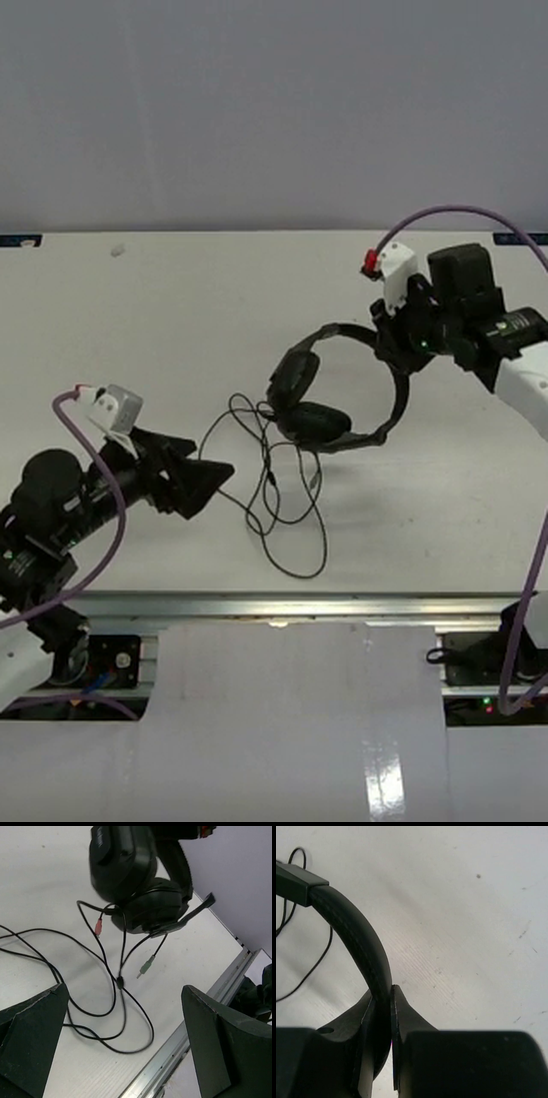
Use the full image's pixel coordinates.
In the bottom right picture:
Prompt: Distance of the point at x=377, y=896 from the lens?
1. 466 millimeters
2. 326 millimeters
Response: 2

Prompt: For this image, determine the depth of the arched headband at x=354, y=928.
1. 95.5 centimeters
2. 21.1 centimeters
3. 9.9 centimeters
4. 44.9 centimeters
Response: 3

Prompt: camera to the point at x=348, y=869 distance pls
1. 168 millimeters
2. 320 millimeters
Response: 2

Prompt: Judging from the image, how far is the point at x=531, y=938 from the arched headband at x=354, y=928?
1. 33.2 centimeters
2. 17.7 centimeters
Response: 1

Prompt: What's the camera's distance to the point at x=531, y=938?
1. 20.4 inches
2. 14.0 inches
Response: 2

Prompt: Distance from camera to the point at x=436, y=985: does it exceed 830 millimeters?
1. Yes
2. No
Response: 2

